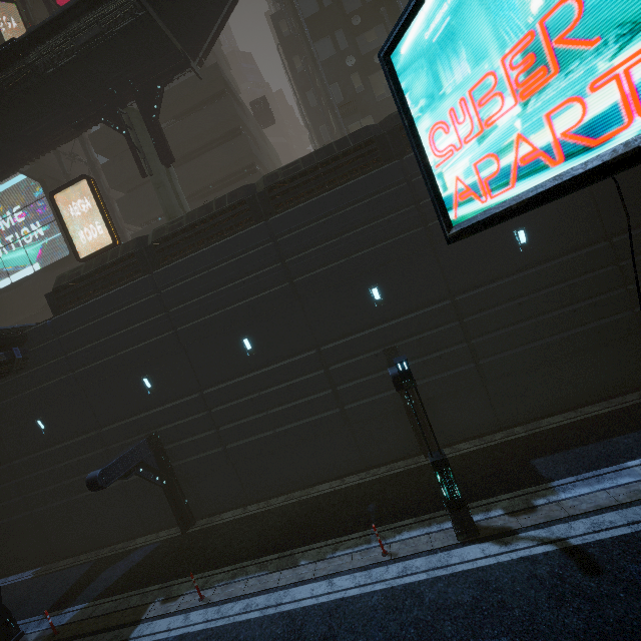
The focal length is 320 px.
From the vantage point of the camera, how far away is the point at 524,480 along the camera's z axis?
409 inches

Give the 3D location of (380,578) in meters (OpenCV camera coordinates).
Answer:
(1.67, 7.22, 8.98)

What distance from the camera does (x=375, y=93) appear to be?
2319 cm

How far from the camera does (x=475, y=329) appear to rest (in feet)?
42.7

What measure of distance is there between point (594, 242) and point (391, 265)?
7.79m

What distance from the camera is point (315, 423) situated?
1441 cm

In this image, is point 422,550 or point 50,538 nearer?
point 422,550

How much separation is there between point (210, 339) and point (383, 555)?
1072cm

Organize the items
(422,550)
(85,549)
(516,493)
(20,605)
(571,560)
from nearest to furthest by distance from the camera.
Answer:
(571,560) < (422,550) < (516,493) < (20,605) < (85,549)

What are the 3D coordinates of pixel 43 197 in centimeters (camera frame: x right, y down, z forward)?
(-2297, -1017, 2658)

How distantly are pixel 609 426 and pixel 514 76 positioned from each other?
1415cm

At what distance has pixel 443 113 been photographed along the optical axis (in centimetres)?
213

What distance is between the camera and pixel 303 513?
43.2ft

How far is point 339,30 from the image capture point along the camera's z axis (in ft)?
71.1

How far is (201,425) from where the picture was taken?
15211mm

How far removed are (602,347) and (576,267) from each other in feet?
11.0

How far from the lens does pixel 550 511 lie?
29.3ft

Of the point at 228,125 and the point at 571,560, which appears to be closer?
the point at 571,560

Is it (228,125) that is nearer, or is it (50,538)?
(50,538)

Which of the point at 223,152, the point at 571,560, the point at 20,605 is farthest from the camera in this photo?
the point at 223,152

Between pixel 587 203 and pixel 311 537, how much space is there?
1614 centimetres

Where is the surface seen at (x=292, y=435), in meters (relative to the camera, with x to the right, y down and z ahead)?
(-1.26, 5.23, 14.62)

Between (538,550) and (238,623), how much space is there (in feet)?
27.9
